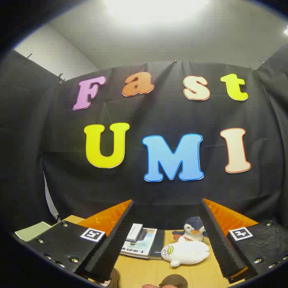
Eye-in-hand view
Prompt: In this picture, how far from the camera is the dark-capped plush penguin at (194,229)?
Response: 38.5 cm

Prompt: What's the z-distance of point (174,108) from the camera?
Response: 79.4 cm

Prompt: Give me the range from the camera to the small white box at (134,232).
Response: 50.9 cm

